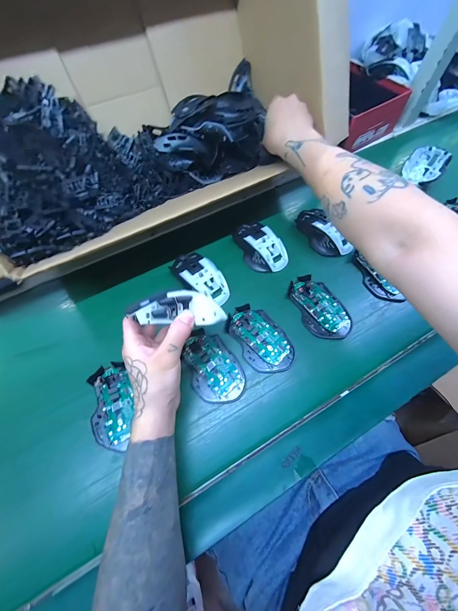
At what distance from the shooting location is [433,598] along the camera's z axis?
190 mm

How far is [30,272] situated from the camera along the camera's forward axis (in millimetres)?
337

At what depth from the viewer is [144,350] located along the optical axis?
28.7 centimetres

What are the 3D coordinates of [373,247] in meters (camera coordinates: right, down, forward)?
(0.164, -0.065, 0.295)

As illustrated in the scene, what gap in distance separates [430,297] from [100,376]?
1.319ft

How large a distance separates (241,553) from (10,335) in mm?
706

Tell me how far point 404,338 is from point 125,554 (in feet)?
1.437

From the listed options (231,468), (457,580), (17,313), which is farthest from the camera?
(17,313)

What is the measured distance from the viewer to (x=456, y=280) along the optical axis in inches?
8.96

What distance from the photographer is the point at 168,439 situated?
0.282 meters

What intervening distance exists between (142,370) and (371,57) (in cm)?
93.9

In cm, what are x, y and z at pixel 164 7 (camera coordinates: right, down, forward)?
(-10.7, -49.9, 43.7)

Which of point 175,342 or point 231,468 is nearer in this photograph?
point 175,342

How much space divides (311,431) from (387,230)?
264 millimetres

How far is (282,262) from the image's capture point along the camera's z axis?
0.462 meters

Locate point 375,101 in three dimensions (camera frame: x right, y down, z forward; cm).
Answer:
(35.2, -48.9, 62.5)

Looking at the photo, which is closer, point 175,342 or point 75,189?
point 175,342

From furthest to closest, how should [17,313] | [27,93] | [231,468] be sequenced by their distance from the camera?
[17,313] > [27,93] > [231,468]

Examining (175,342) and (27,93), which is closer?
(175,342)

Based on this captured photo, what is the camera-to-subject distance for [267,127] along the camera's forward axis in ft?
1.351

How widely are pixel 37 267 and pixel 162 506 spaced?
0.323 metres

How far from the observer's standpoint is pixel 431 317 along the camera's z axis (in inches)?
9.64

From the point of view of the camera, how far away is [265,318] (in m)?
0.417
